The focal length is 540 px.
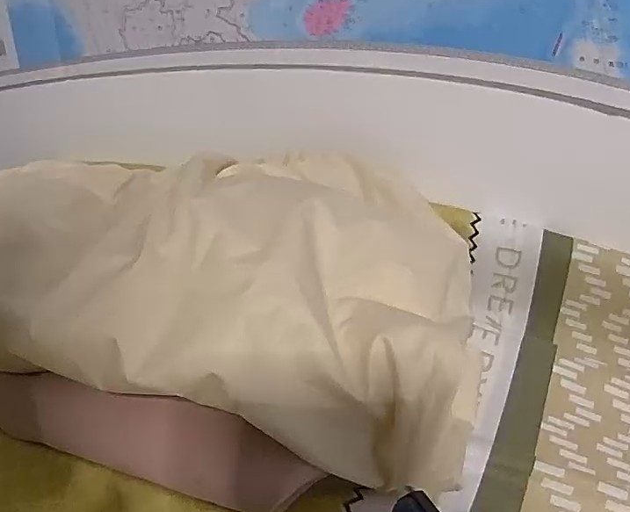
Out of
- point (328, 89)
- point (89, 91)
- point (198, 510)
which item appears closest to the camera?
point (198, 510)

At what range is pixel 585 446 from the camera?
24.0 centimetres

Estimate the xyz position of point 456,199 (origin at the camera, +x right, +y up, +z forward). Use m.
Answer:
(0.101, 0.042, 0.375)

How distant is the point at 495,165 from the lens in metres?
0.352

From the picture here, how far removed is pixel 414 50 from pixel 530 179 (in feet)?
0.366

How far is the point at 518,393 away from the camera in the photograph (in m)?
0.275

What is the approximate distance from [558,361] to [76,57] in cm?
47.7

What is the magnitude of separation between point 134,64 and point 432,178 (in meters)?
0.271

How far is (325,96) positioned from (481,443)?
26.0 centimetres

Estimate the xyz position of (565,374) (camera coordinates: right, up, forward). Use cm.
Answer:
(15.0, -6.0, 28.7)

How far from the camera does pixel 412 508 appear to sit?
0.105 m

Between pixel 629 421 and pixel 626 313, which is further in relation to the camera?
pixel 626 313

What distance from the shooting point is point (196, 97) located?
435 mm

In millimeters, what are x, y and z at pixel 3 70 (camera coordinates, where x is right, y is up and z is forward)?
(-330, 227, 513)

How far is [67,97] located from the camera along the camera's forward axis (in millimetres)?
494

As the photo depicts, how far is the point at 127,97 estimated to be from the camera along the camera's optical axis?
46.5cm

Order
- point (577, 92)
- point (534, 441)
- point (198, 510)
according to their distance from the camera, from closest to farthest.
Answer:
point (198, 510) < point (534, 441) < point (577, 92)

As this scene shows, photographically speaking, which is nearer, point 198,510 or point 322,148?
point 198,510

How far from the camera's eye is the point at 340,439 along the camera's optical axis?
0.649ft

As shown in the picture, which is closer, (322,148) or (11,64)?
(322,148)

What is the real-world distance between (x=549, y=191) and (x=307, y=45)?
0.633 feet

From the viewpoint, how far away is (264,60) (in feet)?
1.297
